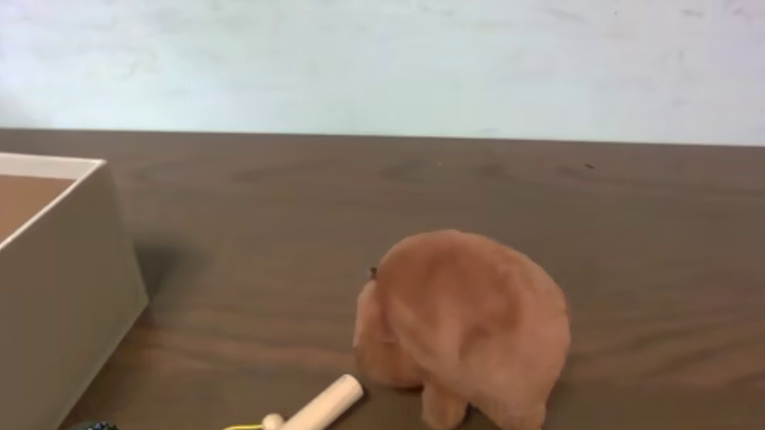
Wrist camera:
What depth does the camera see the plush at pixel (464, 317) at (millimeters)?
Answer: about 246 mm
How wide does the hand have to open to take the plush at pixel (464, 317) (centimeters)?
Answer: about 10.6 cm
